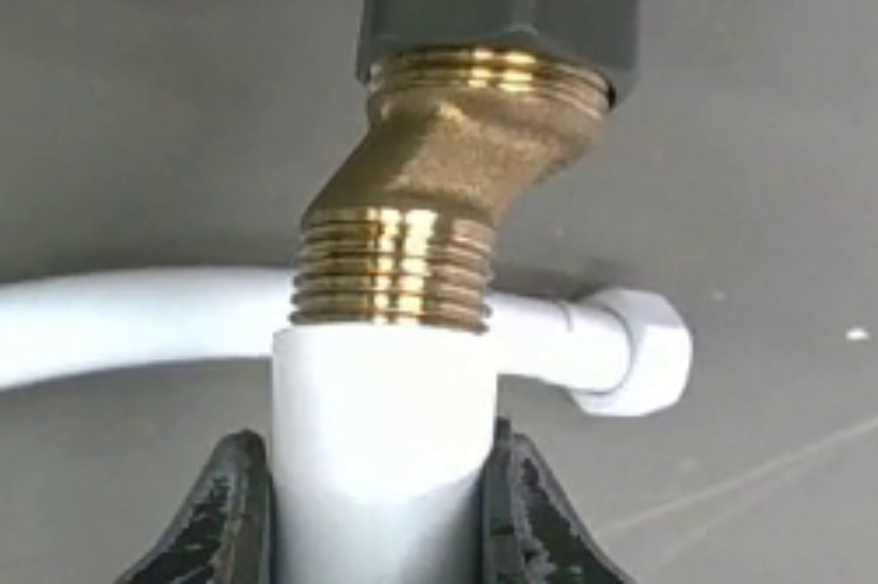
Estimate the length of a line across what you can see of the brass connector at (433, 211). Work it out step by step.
Actual span ≈ 2.9 cm
Opposite edges: (382, 320), (509, 51)
Span in pixels = √((509 − 382)² + (320 − 51)²) = 297 px
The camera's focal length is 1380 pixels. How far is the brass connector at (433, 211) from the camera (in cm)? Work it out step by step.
Depth = focal length × actual span ÷ span in pixels = 1380 × 2.9 ÷ 297 = 13.5 cm
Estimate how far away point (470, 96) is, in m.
0.13
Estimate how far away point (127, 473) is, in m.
0.22
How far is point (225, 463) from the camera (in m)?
0.13
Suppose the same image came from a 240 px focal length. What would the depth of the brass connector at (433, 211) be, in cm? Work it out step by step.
Depth = focal length × actual span ÷ span in pixels = 240 × 2.9 ÷ 297 = 2.3 cm
